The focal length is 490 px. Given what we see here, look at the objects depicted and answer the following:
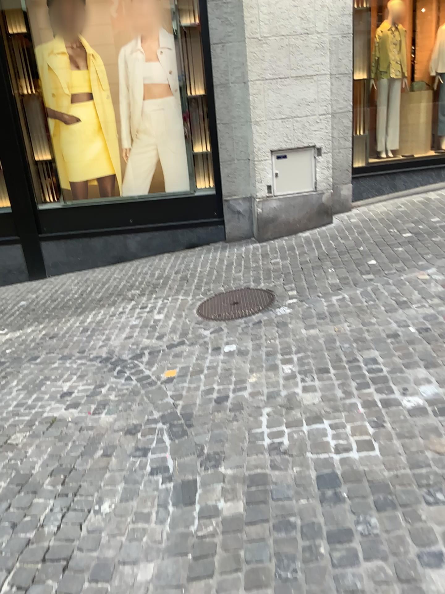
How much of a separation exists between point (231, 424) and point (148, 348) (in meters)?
1.52

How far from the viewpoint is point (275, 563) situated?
1.77 m

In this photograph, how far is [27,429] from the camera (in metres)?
2.99

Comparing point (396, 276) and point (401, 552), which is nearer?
point (401, 552)

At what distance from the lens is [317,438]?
2420 mm

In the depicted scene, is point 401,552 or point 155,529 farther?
point 155,529

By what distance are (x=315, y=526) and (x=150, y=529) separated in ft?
2.23

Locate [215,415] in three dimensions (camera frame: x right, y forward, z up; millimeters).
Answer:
(-34, 2836, -720)

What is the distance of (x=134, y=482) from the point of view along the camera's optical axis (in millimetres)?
2361

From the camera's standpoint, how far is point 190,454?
2.51 metres

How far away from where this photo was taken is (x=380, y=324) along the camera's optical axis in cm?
352

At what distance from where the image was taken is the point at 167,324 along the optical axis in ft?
14.7

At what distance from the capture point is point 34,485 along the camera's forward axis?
2.42m

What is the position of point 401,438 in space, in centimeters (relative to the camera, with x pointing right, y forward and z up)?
(84, 229, -69)

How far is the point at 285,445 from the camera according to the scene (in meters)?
2.42

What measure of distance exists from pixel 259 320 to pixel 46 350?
1.92 m

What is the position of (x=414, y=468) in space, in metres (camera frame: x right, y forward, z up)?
(0.82, 2.09, -0.76)

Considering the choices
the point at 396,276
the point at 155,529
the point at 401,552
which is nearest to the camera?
the point at 401,552

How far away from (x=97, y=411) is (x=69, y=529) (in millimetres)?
1065

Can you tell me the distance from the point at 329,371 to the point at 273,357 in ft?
1.57

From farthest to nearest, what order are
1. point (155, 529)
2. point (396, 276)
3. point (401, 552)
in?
point (396, 276) > point (155, 529) > point (401, 552)

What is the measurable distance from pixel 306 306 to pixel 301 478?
84.5 inches
